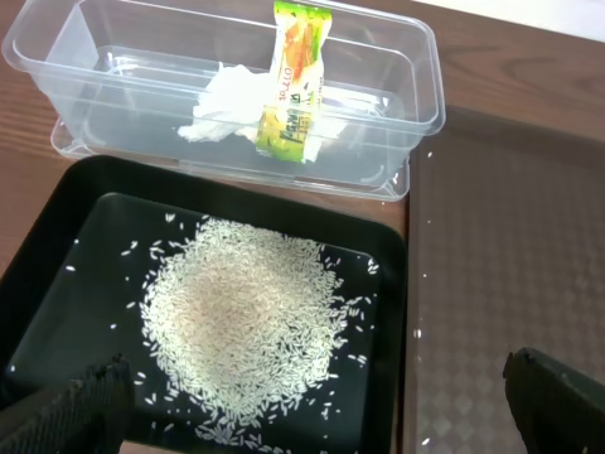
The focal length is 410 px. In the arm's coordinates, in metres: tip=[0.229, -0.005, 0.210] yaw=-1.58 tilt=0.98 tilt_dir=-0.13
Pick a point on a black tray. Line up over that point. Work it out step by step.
Black tray: pixel (40, 334)
Spot straight below the gripper: (256, 428)
Gap right in the image ~ -0.159 m
Gap up in the image ~ 0.058 m
Image right, in the arm's axes = (cos(yaw), sin(yaw)) = (cos(-1.58), sin(-1.58)) = (-0.009, -1.000)
Image up, in the arm's axes = (-sin(yaw), cos(yaw)) = (1.000, -0.009)
Move = gap right * image right + gap up * image up = -0.159 * (-0.009, -1.000) + 0.058 * (1.000, -0.009) = (0.059, 0.158) m
Goal = tip + move = (0.229, -0.005) + (0.059, 0.158) = (0.288, 0.153) m
Distance to move = sqrt(0.059**2 + 0.158**2) = 0.169 m
Lined up before the move (within 0.02 m)? 0.169 >= 0.02, so no
